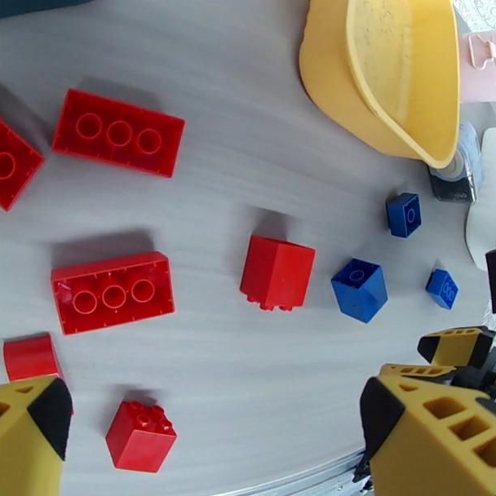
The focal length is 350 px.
Prompt: In gripper-forward terms, how far away is the small blue brick located at 358,285 from the tips? Use inches. Digits only.
Response: 5.9

Prompt: how much to move the arm left or right and up or down so it lines up with the yellow tub located at 378,60
Use inches. Digits only. Use signs: + is right and down.
Response: (+6.4, -4.6)

Prompt: If the gripper moves 19 inches in the direction it points, is it still short of the yellow tub located at 378,60, or not?
Response: no

